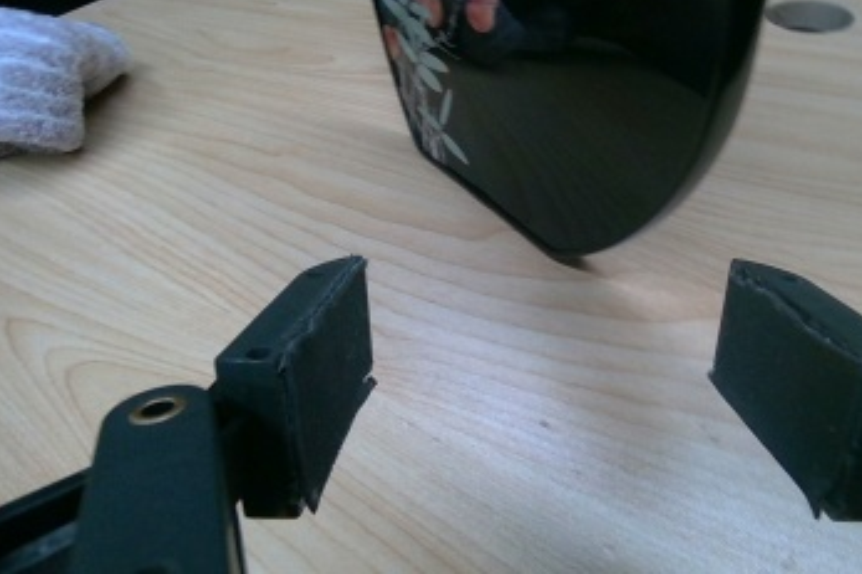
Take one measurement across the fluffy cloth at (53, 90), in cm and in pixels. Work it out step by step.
True size ≈ 6.7 cm
Edges: (53, 18), (53, 150)
Apparent size = 150 - 18 = 132 px
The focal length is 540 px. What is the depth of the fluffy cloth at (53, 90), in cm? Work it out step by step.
Depth = focal length · true size / apparent size = 540 · 6.7 / 132 = 27.4 cm
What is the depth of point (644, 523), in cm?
13.8
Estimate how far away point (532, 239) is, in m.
0.211
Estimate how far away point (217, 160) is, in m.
0.274
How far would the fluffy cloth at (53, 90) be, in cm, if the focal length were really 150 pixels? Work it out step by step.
Depth = focal length · true size / apparent size = 150 · 6.7 / 132 = 7.6 cm
